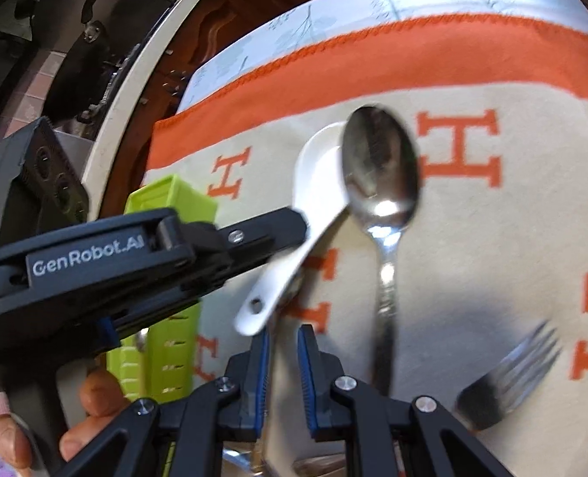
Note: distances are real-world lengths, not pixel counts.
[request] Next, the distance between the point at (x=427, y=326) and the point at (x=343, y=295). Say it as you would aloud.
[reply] Four centimetres
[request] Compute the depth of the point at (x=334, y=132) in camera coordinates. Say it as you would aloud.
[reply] Fourteen centimetres
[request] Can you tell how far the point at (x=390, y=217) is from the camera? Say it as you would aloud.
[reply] Twelve centimetres
